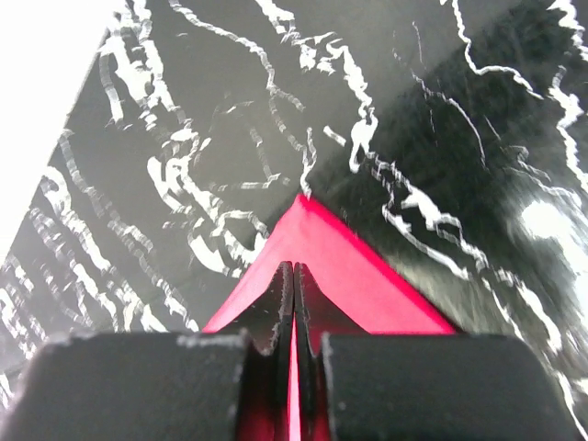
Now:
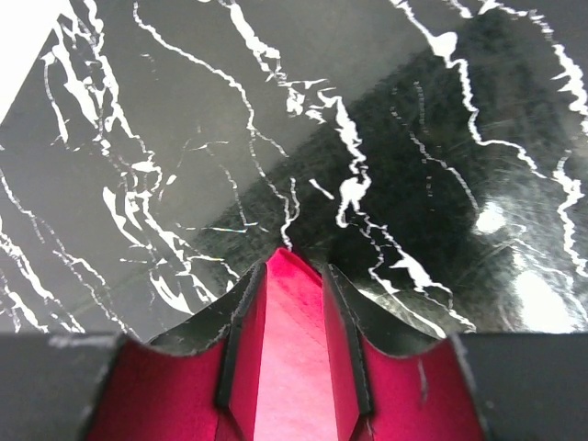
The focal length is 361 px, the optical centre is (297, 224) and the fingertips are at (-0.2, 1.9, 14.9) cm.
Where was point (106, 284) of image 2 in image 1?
[153, 248]
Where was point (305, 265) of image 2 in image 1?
[324, 210]
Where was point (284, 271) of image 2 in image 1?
[304, 216]
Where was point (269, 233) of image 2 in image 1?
[291, 182]
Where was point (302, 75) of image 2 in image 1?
[313, 32]
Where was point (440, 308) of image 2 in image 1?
[450, 241]
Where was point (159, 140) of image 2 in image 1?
[196, 107]
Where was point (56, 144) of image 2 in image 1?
[109, 125]
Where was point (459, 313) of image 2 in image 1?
[470, 243]
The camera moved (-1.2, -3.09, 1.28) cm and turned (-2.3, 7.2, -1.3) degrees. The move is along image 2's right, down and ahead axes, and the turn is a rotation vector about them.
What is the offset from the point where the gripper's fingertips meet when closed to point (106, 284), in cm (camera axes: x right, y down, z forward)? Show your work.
Same point in image 1: (153, 248)
Lens distortion: small
With the camera's turn undone = (153, 248) rotated by (2.3, -7.2, 1.3) degrees = (97, 230)
Parallax in y = 230 - 284 = -54 px
Pixels from centre = 230 - 224 = 6 px
Depth = (focal length * move down - pixels from centre * move ahead) / parallax = (361 * (-3.09) - 6 * 1.28) / (-54) = (-1115.49 - 7.68) / (-54) = -1123.17 / (-54) = 20.8 cm
Right of the camera = (x - centre x) * depth / focal length = (106 - 297) * 20.8 / 361 = -11.0 cm
Down from the camera = (y - centre y) * depth / focal length = (284 - 224) * 20.8 / 361 = 3.5 cm
Offset = (right, down, depth) - fingertips = (-11.0, 3.5, 20.8) - (-0.2, 1.9, 14.9) = (-10.8, 1.6, 5.9) cm
Between the fingers? no
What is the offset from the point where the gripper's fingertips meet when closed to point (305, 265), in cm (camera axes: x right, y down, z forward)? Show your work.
Same point in image 1: (324, 210)
Lens distortion: small
With the camera's turn undone = (324, 210) rotated by (2.3, -7.2, 1.3) degrees = (279, 196)
Parallax in y = 196 - 265 = -69 px
Pixels from centre = 196 - 224 = -28 px
Depth = (focal length * move down - pixels from centre * move ahead) / parallax = (361 * (-3.09) - (-28) * 1.28) / (-69) = (-1115.49 - (-35.84)) / (-69) = -1079.65 / (-69) = 15.6 cm
Right of the camera = (x - centre x) * depth / focal length = (305 - 297) * 15.6 / 361 = 0.3 cm
Down from the camera = (y - centre y) * depth / focal length = (265 - 224) * 15.6 / 361 = 1.8 cm
Offset = (right, down, depth) - fingertips = (0.3, 1.8, 15.6) - (-0.2, 1.9, 14.9) = (0.5, -0.1, 0.7) cm
Between the fingers? maybe
